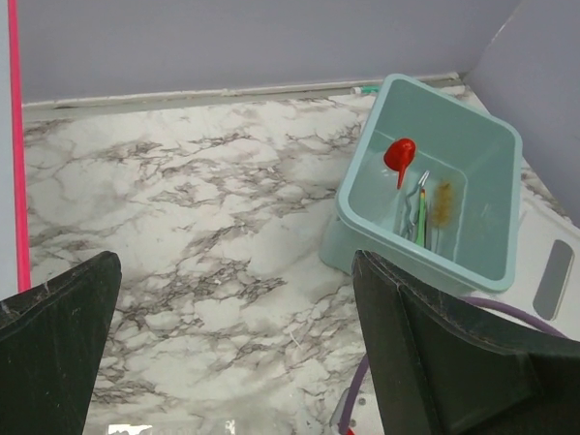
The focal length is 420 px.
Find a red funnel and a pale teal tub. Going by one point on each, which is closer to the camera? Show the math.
Red funnel: at (398, 156), depth ~ 52.9 cm
Pale teal tub: at (470, 144), depth ~ 64.5 cm
Comparison: 52.9 < 64.5
Closer to the camera: red funnel
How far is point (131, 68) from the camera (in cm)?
63.6
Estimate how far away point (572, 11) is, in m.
0.712
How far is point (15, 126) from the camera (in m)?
0.311
